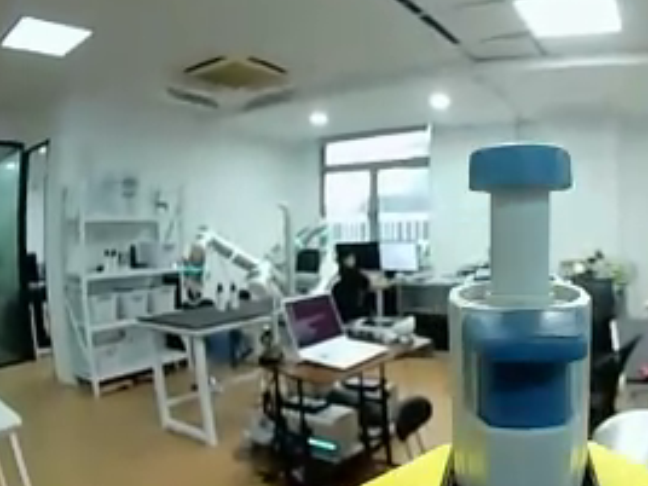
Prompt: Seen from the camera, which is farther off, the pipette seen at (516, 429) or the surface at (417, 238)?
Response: The surface at (417, 238)

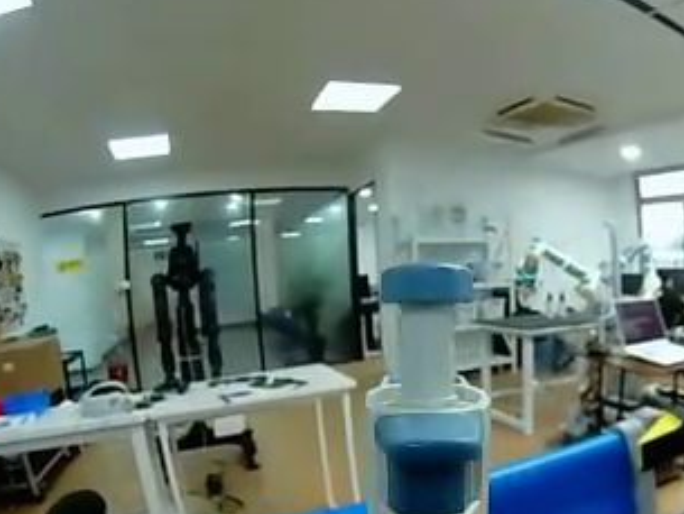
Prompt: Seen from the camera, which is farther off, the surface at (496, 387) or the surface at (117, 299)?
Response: The surface at (117, 299)

